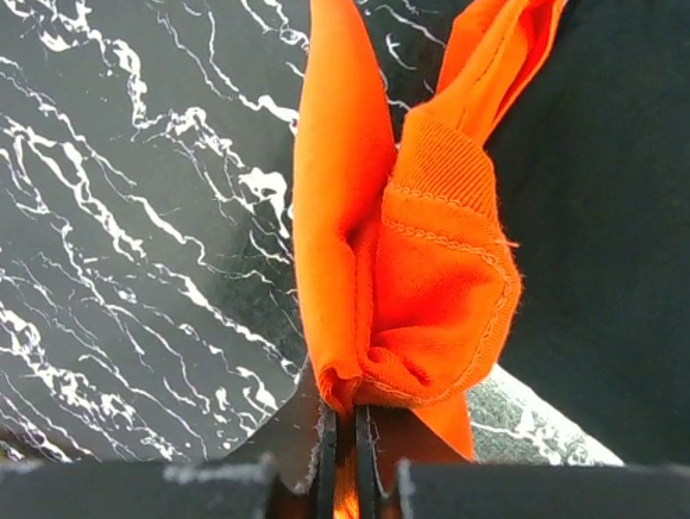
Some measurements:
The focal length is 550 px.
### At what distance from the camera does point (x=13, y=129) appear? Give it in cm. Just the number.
50.2

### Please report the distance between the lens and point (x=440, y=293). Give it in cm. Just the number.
12.3

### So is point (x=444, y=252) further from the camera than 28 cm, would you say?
No.

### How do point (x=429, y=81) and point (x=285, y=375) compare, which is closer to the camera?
point (x=429, y=81)

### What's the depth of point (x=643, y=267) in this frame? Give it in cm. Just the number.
31.3

